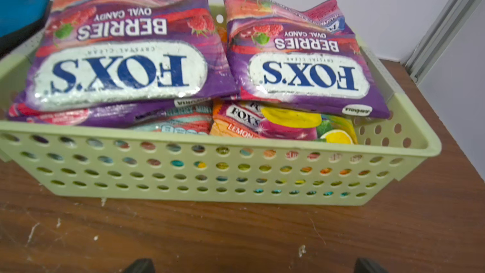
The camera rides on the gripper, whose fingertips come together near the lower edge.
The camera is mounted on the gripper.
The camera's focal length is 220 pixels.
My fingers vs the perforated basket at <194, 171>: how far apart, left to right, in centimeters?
Roughly 3.7cm left for the perforated basket at <194, 171>.
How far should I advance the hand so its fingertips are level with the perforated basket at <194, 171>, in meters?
0.071m from the fingertips.
